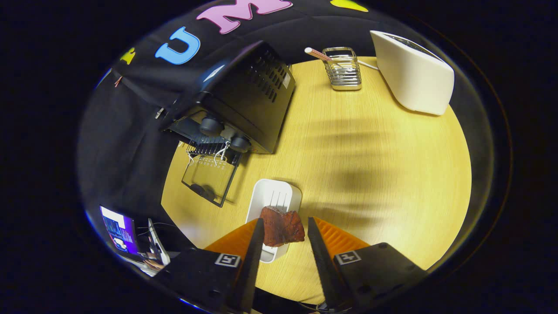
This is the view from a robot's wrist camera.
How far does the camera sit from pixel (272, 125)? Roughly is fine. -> approx. 11 inches
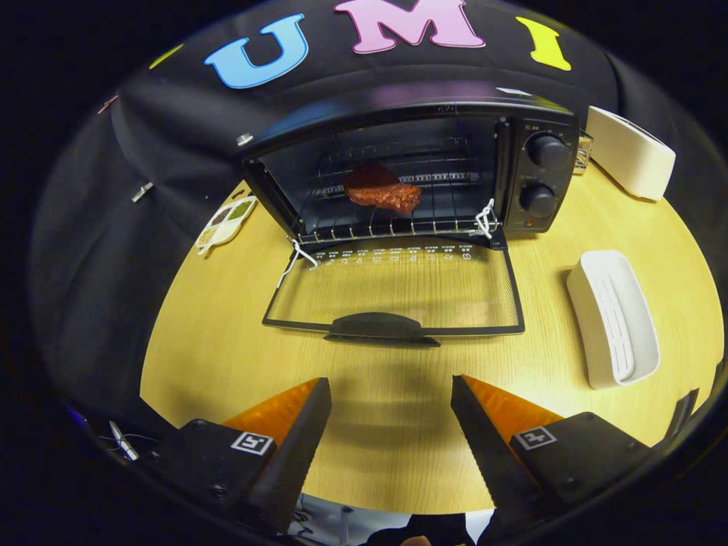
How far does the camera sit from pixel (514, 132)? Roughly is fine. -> approx. 6 inches
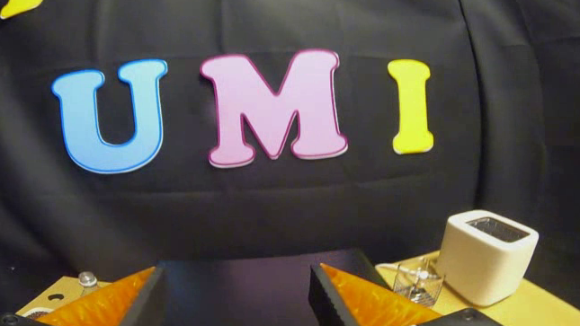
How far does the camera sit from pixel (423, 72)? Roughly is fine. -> approx. 31 inches
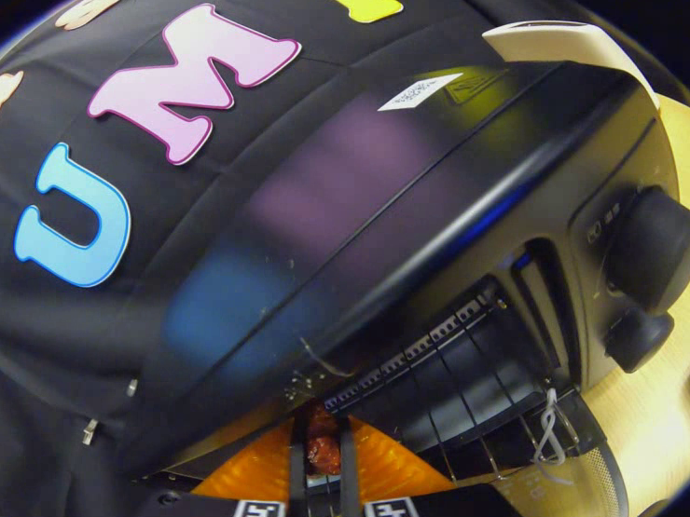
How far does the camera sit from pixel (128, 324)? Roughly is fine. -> approx. 22 inches
